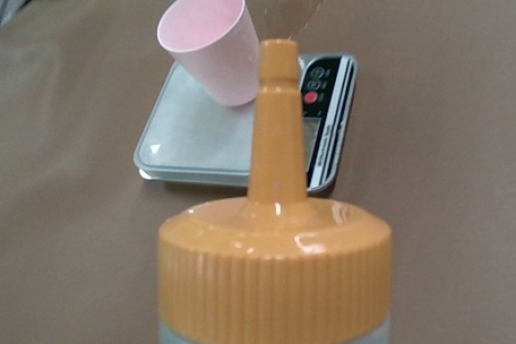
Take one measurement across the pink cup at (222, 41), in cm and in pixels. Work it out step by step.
Real size ≈ 7.0 cm
Edges: (190, 74), (250, 14)
Size in pixels = √((250 - 190)² + (74 - 14)²) = 85 px
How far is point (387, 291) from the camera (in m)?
0.108
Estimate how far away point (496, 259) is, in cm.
31.6
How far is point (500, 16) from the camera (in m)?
0.416
